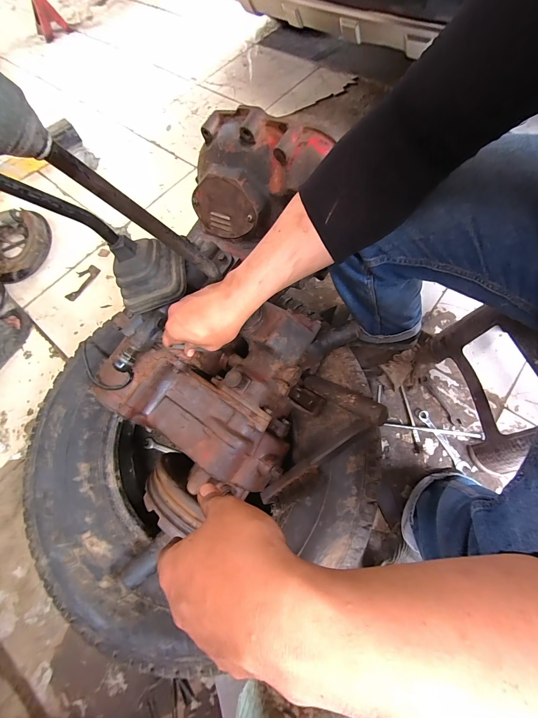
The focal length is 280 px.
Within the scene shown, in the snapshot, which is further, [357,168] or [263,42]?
[263,42]

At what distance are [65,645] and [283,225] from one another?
0.846 m

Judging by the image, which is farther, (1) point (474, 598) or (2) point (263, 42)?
(2) point (263, 42)

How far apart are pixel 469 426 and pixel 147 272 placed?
749mm

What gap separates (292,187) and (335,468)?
1.543 feet

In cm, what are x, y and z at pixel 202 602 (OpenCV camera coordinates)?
(-3.8, 13.7, 16.0)

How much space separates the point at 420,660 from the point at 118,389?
48.0 centimetres

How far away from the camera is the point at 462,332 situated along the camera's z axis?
61.3 cm

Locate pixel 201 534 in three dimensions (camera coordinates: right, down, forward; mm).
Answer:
(-45, 117, 189)

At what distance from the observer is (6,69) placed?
4.633 feet

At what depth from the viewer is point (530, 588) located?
136mm

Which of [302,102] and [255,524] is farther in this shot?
[302,102]

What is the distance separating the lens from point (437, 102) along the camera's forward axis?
22.8 cm

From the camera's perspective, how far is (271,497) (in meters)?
0.510

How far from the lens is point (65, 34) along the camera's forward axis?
61.14 inches

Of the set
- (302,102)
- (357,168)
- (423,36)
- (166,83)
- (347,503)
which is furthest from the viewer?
(166,83)

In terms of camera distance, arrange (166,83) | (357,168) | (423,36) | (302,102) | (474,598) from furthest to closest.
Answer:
(166,83) > (302,102) > (423,36) > (357,168) > (474,598)

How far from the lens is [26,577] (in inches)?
23.63

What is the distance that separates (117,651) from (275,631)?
48.2 centimetres

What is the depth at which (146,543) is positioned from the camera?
51.6cm

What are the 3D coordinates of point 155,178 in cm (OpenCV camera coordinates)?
(-43.6, -69.3, 109.1)

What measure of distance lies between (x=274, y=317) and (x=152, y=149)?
118.0 centimetres

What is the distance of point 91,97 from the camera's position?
1.309 metres
